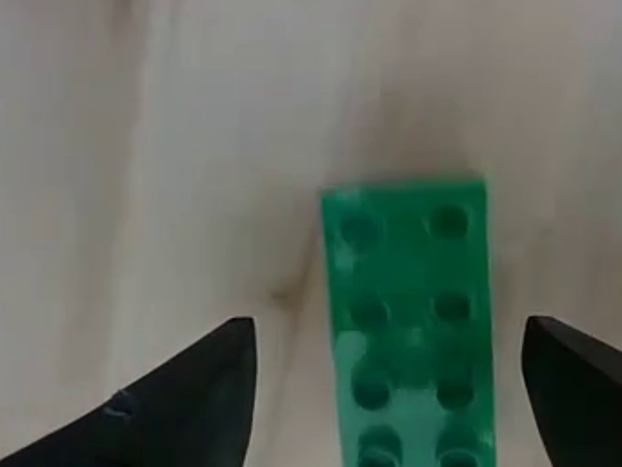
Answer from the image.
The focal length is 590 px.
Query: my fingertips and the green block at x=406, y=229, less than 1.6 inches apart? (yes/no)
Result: yes
